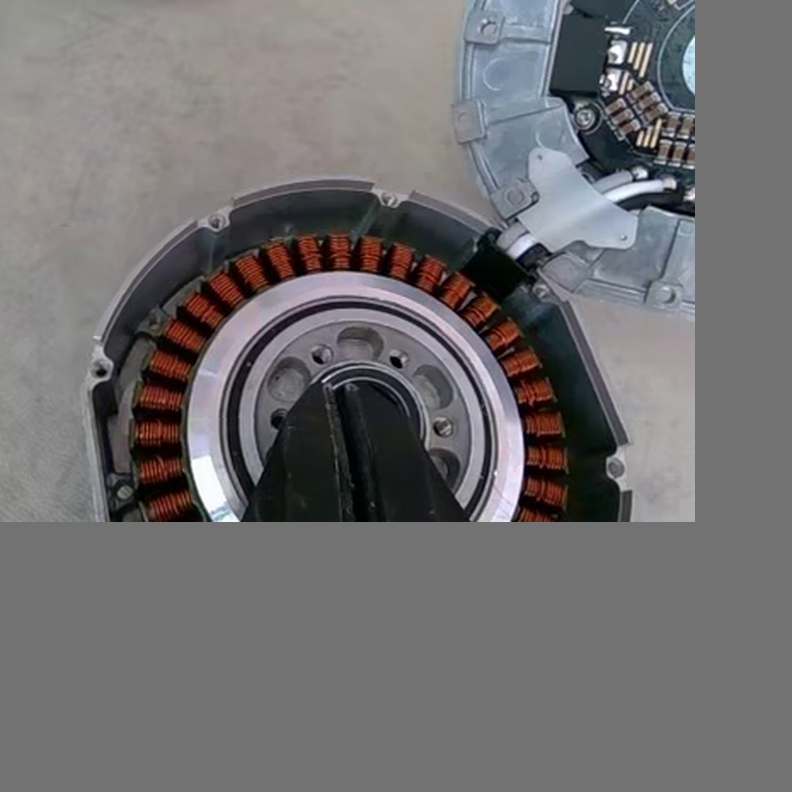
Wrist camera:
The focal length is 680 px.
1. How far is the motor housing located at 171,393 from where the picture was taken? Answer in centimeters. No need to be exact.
11
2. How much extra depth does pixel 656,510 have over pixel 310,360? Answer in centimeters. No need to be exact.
3
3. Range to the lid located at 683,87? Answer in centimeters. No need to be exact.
13
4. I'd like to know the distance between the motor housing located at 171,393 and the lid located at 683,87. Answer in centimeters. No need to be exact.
10
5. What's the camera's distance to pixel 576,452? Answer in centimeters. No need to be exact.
13
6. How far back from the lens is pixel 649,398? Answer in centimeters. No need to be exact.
16
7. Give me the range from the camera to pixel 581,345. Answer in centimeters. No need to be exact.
13
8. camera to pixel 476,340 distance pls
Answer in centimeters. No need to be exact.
13
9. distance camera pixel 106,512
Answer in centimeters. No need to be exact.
9
